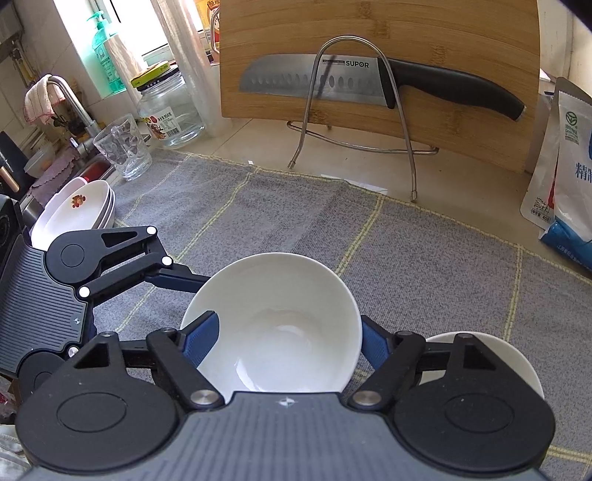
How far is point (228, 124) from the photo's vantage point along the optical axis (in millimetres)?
417

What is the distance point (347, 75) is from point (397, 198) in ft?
0.42

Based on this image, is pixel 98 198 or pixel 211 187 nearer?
pixel 211 187

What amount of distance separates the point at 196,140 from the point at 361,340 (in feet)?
1.43

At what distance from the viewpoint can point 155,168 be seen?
0.41 metres

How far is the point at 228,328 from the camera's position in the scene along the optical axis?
167mm

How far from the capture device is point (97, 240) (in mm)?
157

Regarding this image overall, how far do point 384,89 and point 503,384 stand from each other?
0.24m

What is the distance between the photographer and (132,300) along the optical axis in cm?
25.6

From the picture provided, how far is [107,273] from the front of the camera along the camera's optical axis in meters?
0.15

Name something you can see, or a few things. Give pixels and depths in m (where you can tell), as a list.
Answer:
- white bowl [273, 326]: 0.166 m
- cutting board [425, 31]
- wire stand [352, 122]
- sink [95, 169]: 0.558 m

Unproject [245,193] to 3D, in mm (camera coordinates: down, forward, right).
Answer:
(-68, 304, -46)

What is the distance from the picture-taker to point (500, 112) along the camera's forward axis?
0.486 feet

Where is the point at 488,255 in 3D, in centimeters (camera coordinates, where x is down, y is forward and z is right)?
(0.1, 19.4, 17.7)

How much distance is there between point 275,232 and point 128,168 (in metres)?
0.31

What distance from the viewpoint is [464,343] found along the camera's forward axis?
79 millimetres

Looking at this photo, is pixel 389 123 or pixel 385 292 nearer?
pixel 385 292

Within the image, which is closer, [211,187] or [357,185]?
[357,185]
